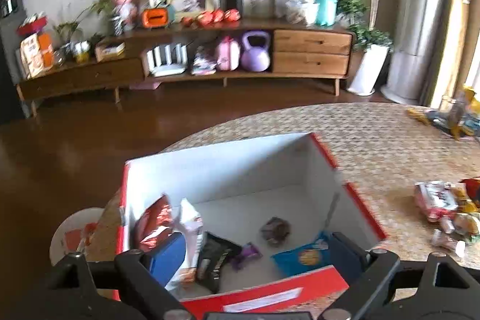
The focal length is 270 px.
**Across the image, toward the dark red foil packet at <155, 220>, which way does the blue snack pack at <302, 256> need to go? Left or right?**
left

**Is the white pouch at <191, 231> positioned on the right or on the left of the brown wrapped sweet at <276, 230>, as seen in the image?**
left

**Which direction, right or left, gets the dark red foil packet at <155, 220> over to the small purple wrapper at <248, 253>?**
right

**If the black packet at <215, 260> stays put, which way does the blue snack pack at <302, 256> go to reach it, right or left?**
left

